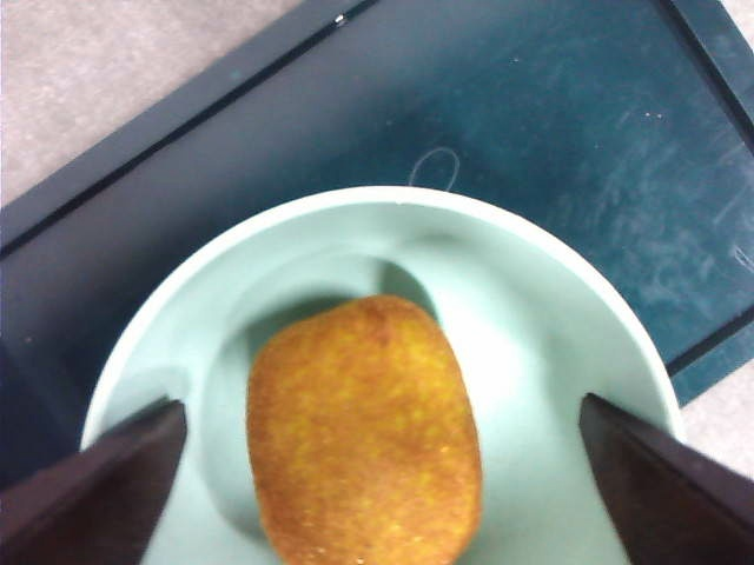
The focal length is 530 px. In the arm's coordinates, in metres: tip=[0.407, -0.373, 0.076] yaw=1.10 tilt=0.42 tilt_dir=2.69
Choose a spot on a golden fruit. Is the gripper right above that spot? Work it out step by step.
Golden fruit: at (363, 430)
Going straight down, the gripper lands at: (390, 411)
Error right in the image ≈ -0.006 m
Error up in the image ≈ -0.003 m
Image right, in the arm's axes = (cos(yaw), sin(yaw)) = (cos(1.10), sin(1.10)) = (0.454, 0.891)
Image up, in the arm's axes = (-sin(yaw), cos(yaw)) = (-0.891, 0.454)
Move = error right * image right + error up * image up = -0.006 * (0.454, 0.891) + (-0.003) * (-0.891, 0.454) = (0.000, -0.007) m
Target = tip + move = (0.407, -0.373) + (0.000, -0.007) = (0.407, -0.380) m
Distance to move = sqrt(0.000^2 + (-0.007)^2) = 0.007 m
Lined up (within 0.02 m)? 0.007 < 0.02, so yes
